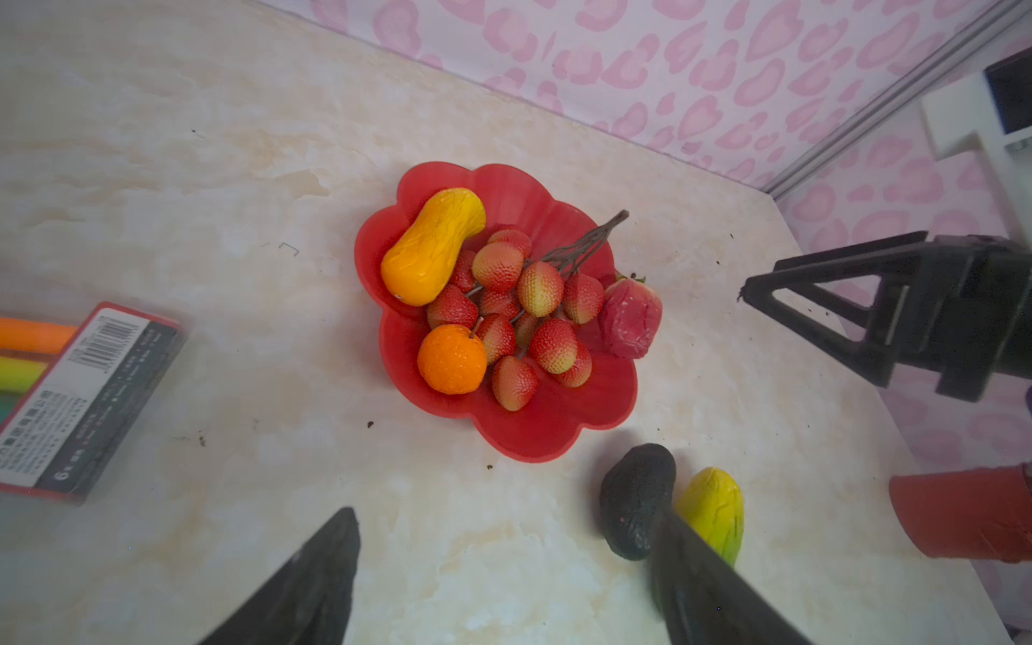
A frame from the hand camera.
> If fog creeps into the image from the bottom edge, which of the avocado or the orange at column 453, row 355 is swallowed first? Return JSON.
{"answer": "the avocado"}
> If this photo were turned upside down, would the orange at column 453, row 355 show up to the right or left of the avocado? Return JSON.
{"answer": "right"}
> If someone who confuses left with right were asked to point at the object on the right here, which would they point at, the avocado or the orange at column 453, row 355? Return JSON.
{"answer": "the orange"}
